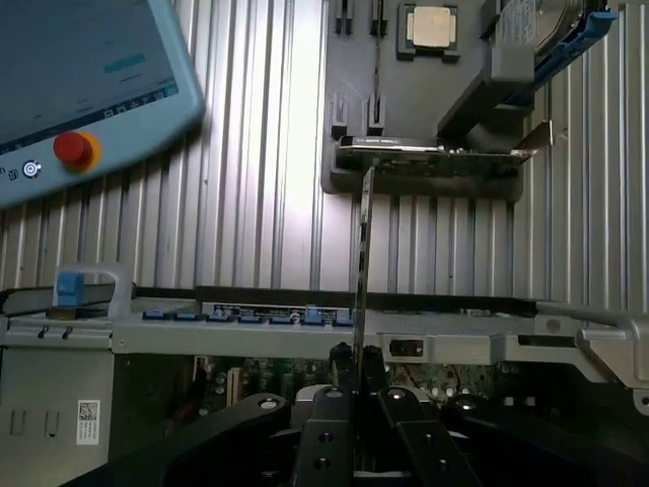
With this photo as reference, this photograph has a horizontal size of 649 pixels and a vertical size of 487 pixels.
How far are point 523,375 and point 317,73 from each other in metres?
0.37

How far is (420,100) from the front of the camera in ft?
1.34

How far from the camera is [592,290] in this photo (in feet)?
1.31

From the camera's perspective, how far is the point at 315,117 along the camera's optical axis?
41.3 centimetres

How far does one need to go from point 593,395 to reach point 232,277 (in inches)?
12.69

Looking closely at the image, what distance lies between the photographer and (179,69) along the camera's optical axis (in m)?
0.38

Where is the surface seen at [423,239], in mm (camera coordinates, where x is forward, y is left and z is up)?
(405, -101, 8)

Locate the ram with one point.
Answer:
(364,254)

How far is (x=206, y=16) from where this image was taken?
419 mm

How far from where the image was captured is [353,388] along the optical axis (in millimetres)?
118

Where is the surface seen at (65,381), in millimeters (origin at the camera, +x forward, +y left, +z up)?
(234, 153, -79)

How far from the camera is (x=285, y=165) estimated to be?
0.41m

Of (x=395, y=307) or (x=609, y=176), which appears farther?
(x=609, y=176)

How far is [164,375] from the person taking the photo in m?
0.31

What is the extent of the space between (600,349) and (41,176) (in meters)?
0.47

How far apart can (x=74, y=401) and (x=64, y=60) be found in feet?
1.07

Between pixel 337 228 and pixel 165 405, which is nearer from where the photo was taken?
pixel 165 405
